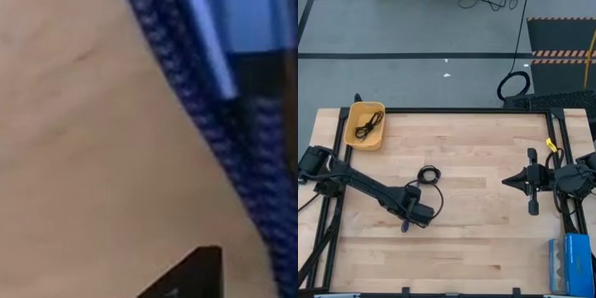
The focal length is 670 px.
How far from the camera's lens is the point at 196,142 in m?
0.112

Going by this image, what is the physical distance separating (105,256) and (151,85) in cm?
3.2

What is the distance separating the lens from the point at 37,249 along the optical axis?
12.4 cm

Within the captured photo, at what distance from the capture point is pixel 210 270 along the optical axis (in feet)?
0.305

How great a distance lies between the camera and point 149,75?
11.1cm

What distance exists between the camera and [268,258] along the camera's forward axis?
0.114 metres

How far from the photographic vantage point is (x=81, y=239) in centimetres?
12.2

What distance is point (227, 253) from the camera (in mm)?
116

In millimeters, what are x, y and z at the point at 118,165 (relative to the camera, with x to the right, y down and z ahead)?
(-5, 3, 116)

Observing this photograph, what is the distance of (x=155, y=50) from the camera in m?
0.104

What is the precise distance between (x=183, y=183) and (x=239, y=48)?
29 millimetres

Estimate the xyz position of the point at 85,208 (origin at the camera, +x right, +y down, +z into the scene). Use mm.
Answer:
(-11, 11, 120)

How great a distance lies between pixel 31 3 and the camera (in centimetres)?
11.3

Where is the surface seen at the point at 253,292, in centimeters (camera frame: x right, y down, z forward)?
(1.9, 2.6, 11.7)
